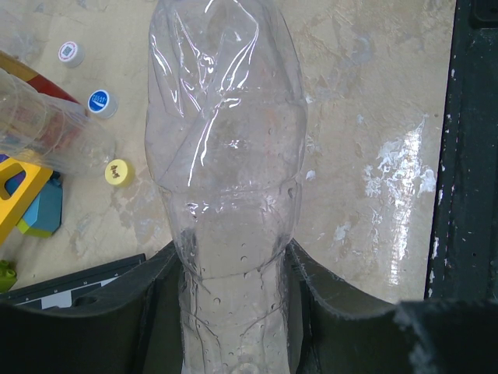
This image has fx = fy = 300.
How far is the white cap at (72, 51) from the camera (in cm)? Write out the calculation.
Physical size ≈ 2.9 cm
Edges: (64, 63), (78, 44)
Size in pixels = √((78 - 64)² + (63 - 44)²) = 24 px
Depth = focal length · physical size / size in pixels = 300 · 2.9 / 24 = 36.2 cm
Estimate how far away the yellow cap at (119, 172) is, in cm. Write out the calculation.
Physical size ≈ 3.2 cm
Edges: (105, 172), (134, 172)
Size in pixels = 134 - 105 = 29 px
Depth = focal length · physical size / size in pixels = 300 · 3.2 / 29 = 33.1 cm
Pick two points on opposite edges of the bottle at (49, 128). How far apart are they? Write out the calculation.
Physical size ≈ 6.5 cm
Edges: (34, 163), (62, 100)
Size in pixels = √((62 - 34)² + (163 - 100)²) = 69 px
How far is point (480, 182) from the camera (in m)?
0.247
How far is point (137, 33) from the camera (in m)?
0.372
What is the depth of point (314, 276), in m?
0.090
